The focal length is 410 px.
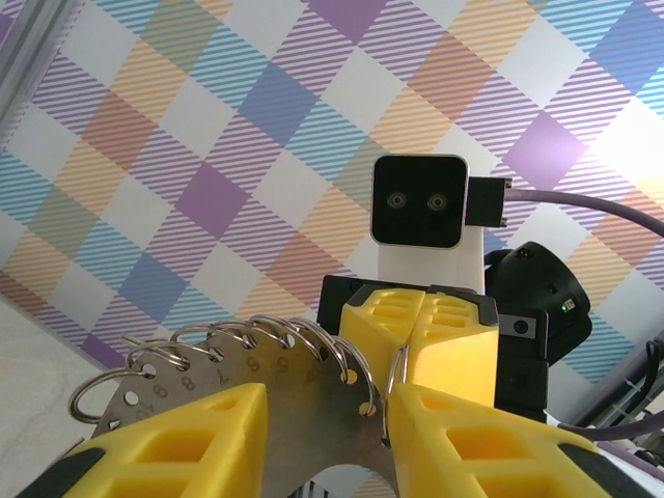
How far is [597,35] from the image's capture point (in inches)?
21.64

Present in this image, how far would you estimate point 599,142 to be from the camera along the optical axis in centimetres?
57.8

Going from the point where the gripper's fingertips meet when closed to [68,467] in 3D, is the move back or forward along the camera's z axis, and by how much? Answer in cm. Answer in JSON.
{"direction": "back", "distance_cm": 3.3}

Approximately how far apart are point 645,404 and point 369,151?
1.831 ft

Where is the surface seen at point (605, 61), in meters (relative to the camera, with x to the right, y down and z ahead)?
(0.385, -0.260, 0.556)

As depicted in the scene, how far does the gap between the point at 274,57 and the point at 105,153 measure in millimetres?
298

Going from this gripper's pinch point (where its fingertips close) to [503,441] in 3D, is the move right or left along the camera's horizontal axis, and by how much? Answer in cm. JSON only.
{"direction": "right", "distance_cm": 2.9}

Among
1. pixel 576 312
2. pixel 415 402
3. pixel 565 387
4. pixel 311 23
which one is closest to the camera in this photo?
pixel 415 402

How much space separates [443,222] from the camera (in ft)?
0.60

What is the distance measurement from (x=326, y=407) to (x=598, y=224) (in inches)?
25.38

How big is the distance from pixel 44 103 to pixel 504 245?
733mm

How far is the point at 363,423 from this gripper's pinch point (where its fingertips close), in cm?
2.0

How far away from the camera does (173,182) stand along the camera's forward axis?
626 mm

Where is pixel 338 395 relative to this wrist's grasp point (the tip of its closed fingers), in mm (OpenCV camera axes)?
(3, 3, 14)

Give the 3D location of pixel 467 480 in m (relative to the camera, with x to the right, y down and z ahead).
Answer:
(0.020, 0.032, 0.056)

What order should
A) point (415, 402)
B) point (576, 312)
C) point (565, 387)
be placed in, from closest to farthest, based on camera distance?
point (415, 402), point (576, 312), point (565, 387)

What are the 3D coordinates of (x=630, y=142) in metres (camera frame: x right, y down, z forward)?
(0.435, -0.154, 0.576)

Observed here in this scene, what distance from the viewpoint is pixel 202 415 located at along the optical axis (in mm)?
74

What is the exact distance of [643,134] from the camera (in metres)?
0.57

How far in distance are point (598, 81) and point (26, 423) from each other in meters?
0.86

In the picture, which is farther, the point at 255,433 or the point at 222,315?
the point at 222,315

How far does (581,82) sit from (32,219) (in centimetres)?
85.5

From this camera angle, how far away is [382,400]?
0.342ft

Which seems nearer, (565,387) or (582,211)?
(582,211)

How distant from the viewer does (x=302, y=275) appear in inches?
25.29

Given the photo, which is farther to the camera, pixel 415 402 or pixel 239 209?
pixel 239 209

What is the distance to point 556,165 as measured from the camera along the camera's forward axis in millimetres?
588
